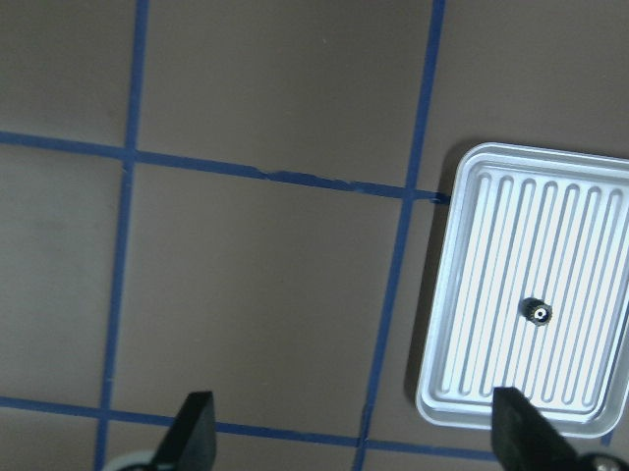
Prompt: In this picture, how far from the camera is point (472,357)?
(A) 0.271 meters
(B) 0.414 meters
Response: (B)

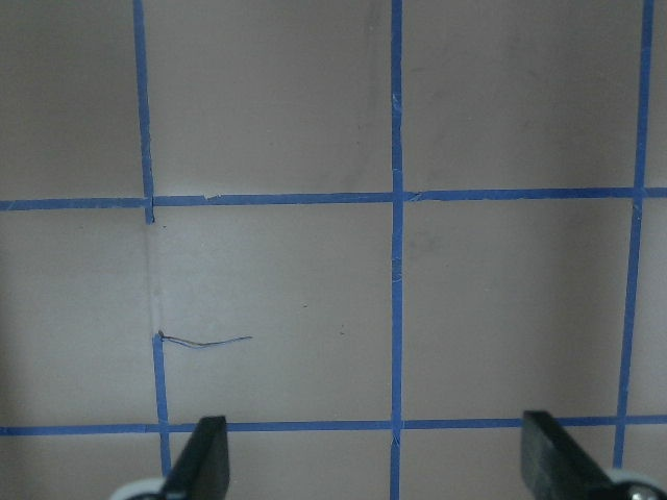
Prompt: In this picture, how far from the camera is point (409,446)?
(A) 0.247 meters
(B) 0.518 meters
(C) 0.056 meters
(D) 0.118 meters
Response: (B)

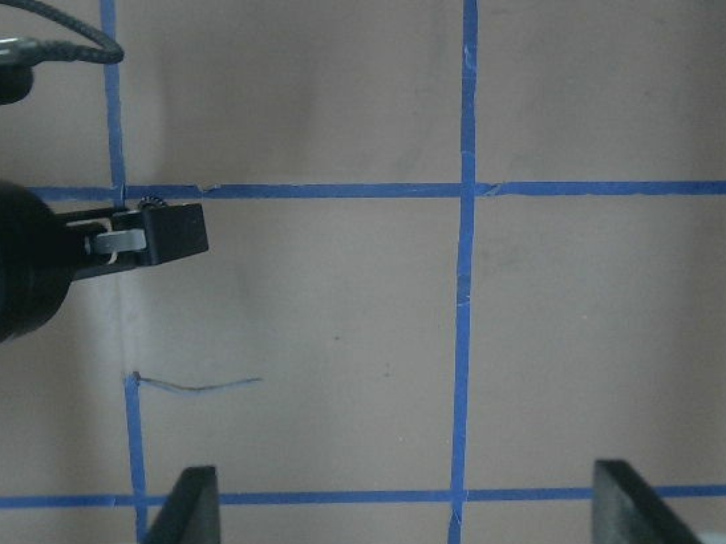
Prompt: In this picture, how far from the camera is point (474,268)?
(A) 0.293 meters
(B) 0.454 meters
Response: (B)

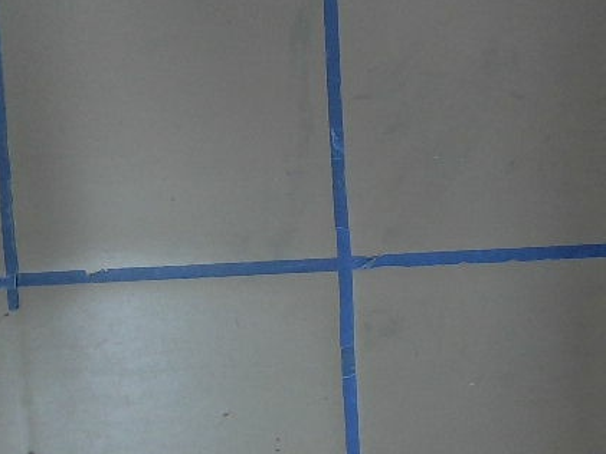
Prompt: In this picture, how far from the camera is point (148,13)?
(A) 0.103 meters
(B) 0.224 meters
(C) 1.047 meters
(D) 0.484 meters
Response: (D)

